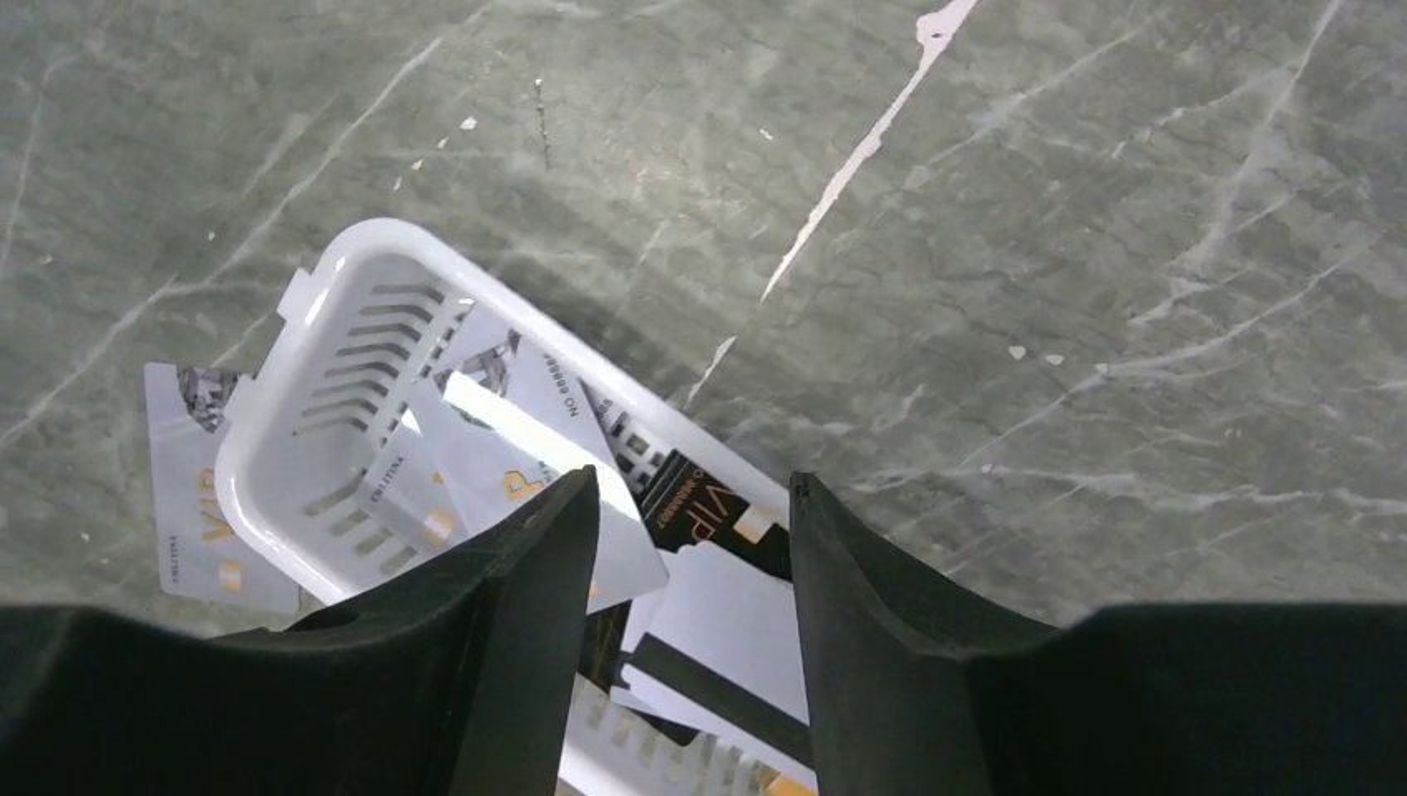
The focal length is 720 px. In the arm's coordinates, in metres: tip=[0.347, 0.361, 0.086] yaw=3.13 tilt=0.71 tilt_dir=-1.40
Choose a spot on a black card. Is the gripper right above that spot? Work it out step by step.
Black card: at (697, 498)
Going straight down, the gripper lands at: (714, 446)
Error right in the picture ≈ -0.010 m
Error up in the picture ≈ -0.022 m
Picture right, in the arm's axes = (cos(yaw), sin(yaw)) = (cos(3.13), sin(3.13)) = (-1.000, 0.012)
Picture up, in the arm's axes = (-sin(yaw), cos(yaw)) = (-0.012, -1.000)
Move = error right × picture right + error up × picture up = -0.010 × (-1.000, 0.012) + (-0.022) × (-0.012, -1.000) = (0.010, 0.022) m
New position = tip + move = (0.347, 0.361) + (0.010, 0.022) = (0.357, 0.383) m
Distance to move = √(0.010² + 0.022²) = 0.024 m
Lined up (within 0.02 m)? 0.024 ≥ 0.02, so no
